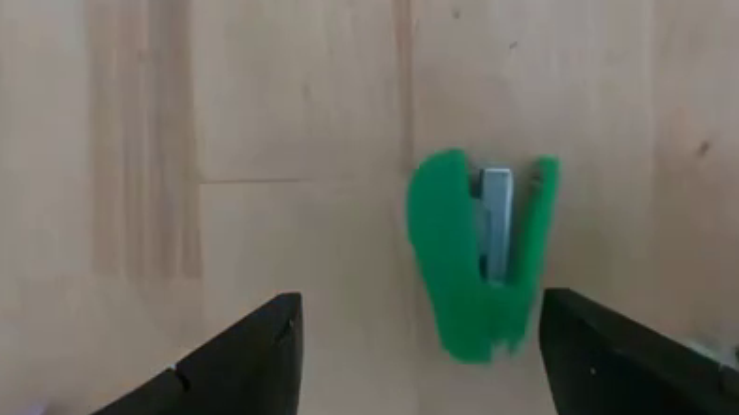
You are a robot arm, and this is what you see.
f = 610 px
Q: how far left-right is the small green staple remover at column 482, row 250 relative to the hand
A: 1.3 cm to the right
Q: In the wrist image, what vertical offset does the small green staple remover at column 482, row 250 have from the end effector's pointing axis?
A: 0.7 cm up
